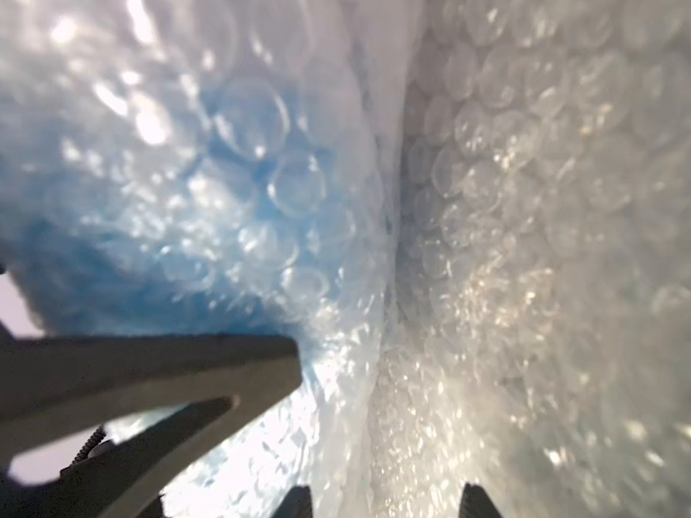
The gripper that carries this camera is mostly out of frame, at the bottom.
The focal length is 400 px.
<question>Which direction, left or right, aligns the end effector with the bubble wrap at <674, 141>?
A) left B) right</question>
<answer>B)</answer>
